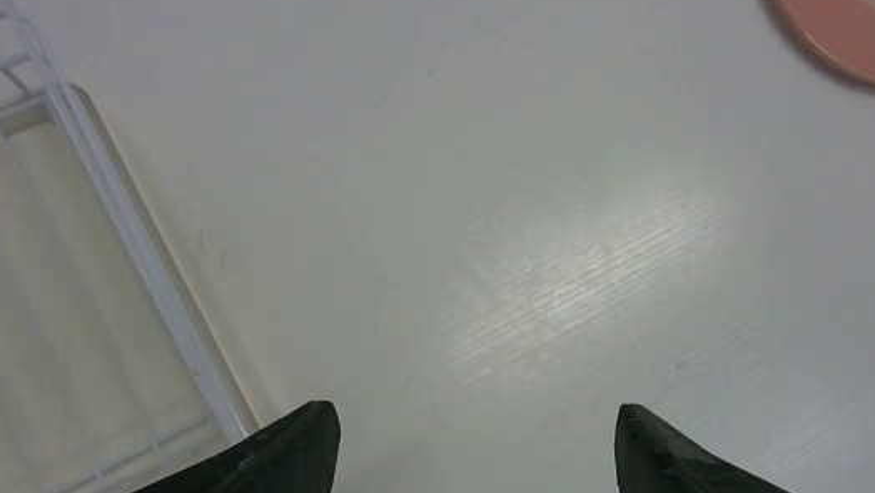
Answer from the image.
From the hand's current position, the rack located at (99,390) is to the left.
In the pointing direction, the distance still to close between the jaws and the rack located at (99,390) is 14 centimeters.
